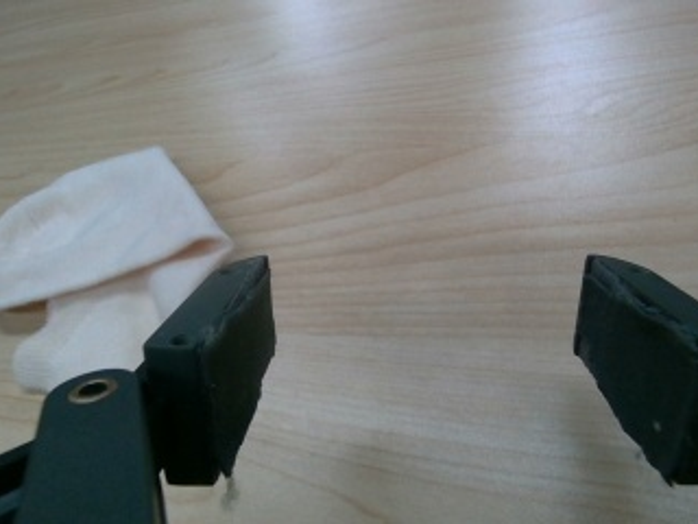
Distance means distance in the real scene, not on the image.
Input: distance the point at (x=461, y=182) and the point at (x=83, y=239)
Output: 6.3 inches
Input: Work out how far the point at (x=88, y=413) is from the point at (x=35, y=153).
Output: 10.9 inches
Input: Does the point at (x=88, y=413) appear closer to the camera than the point at (x=83, y=239) in this picture? Reply YES or NO.
Output: YES
Input: Estimate the distance that separates the point at (x=186, y=234) and the point at (x=262, y=328).
Output: 4.2 inches
Input: I want to know how far the point at (x=262, y=328) is from the camera.
Output: 3.7 inches
